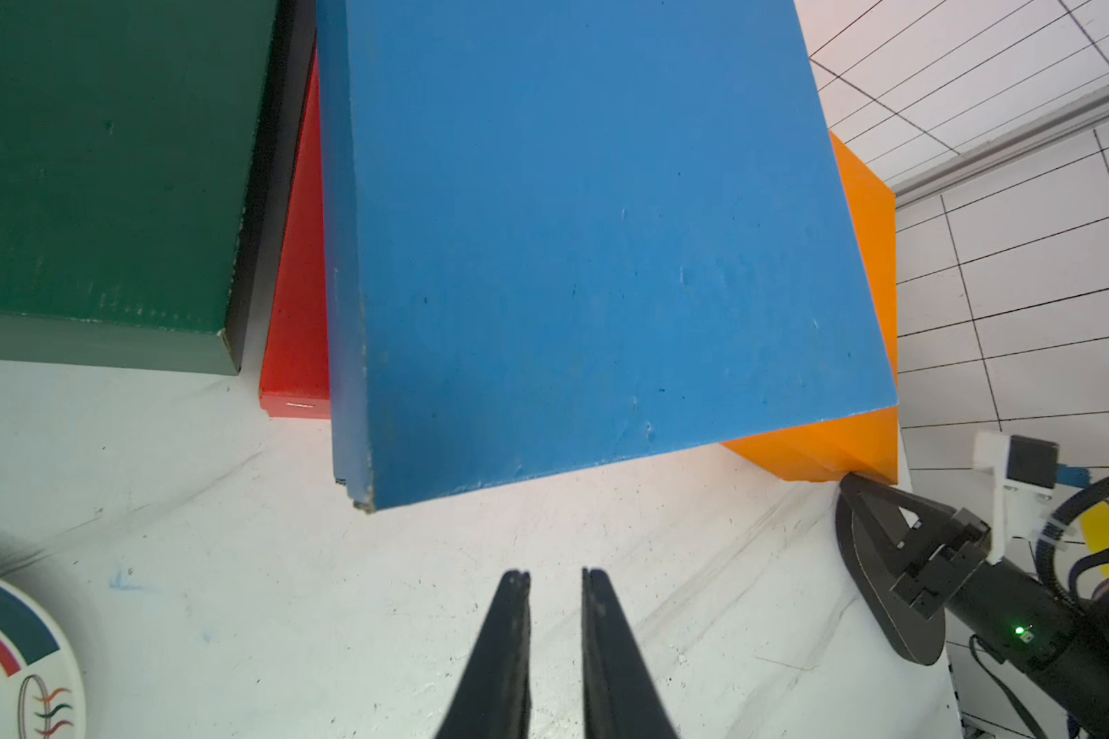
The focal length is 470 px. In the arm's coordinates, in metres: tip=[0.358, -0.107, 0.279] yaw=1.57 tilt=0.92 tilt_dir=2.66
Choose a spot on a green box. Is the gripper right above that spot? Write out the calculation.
Green box: pixel (49, 122)
Going straight down, the gripper lands at: (331, 520)
Gap right in the image ≈ -0.141 m
Gap up in the image ≈ 0.150 m
Image right, in the arm's axes = (cos(yaw), sin(yaw)) = (cos(1.57), sin(1.57)) = (0.001, 1.000)
Image up, in the arm's axes = (-sin(yaw), cos(yaw)) = (-1.000, 0.001)
Move = gap right × image right + gap up × image up = -0.141 × (0.001, 1.000) + 0.150 × (-1.000, 0.001) = (-0.150, -0.141) m
Goal = tip + move = (0.358, -0.107) + (-0.150, -0.141) = (0.208, -0.248) m
Distance to move = √((-0.150)² + (-0.141)²) = 0.206 m
Lined up (within 0.02 m)? 0.206 ≥ 0.02, so no
